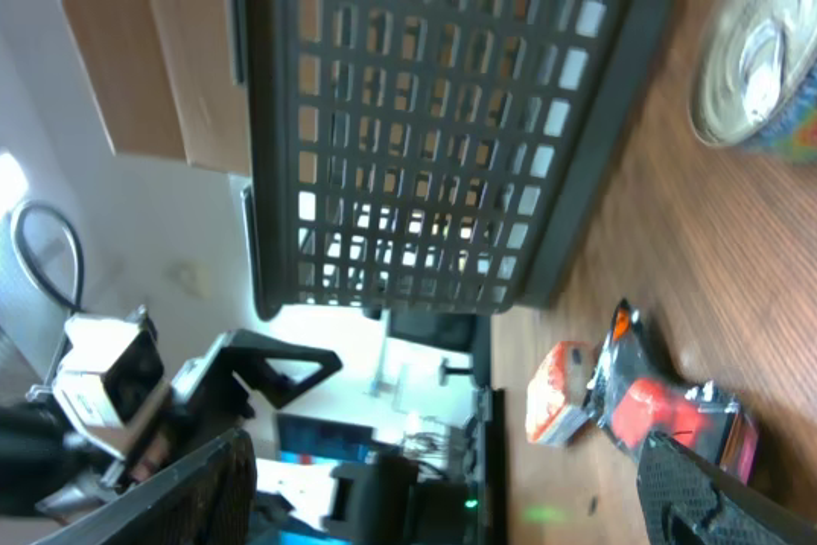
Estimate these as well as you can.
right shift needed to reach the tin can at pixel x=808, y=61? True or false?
true

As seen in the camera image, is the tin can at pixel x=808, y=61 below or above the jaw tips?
above

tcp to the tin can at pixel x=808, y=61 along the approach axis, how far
around 9.3 cm

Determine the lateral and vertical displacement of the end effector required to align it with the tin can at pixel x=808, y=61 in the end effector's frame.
11.1 cm right, then 6.8 cm up

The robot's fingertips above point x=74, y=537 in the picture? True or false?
true

